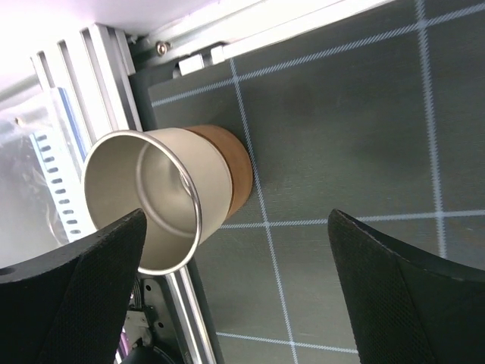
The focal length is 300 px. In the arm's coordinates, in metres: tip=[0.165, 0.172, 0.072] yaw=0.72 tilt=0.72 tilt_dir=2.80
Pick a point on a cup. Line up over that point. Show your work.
Cup: pixel (163, 199)
Going straight down, the gripper lands at: (273, 187)
Gap right in the picture ~ -0.076 m
Gap up in the picture ~ -0.011 m
Picture right, in the arm's axes = (cos(yaw), sin(yaw)) = (cos(0.72), sin(0.72)) = (0.752, 0.659)
Picture up, in the arm's axes = (-sin(yaw), cos(yaw)) = (-0.659, 0.752)
Move = gap right * picture right + gap up * picture up = -0.076 * (0.752, 0.659) + (-0.011) * (-0.659, 0.752) = (-0.050, -0.058) m
Target = tip + move = (0.165, 0.172) + (-0.050, -0.058) = (0.115, 0.114) m
Length of the move = sqrt((-0.050)**2 + (-0.058)**2) = 0.077 m
Lined up already (within 0.02 m)? 0.077 >= 0.02, so no
